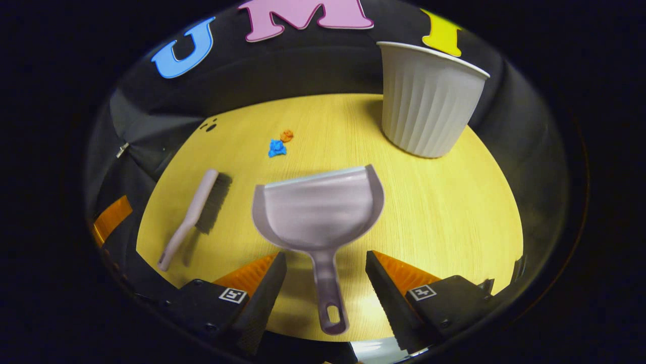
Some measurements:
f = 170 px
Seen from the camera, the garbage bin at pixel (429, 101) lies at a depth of 0.176 m.
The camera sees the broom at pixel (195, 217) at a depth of 0.207 m.
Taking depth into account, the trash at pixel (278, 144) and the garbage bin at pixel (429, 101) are 0.307 m apart.
